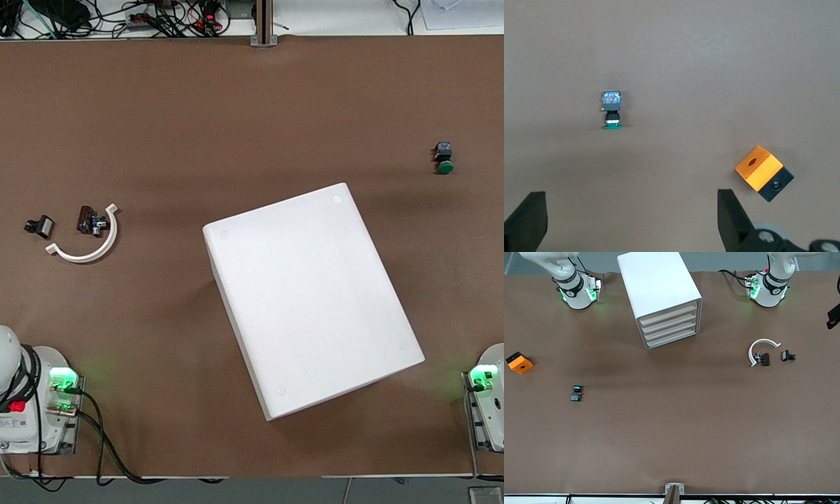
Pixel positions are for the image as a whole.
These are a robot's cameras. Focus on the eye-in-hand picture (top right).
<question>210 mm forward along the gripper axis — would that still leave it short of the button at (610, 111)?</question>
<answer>yes</answer>
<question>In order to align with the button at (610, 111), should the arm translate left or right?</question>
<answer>My answer: left.</answer>
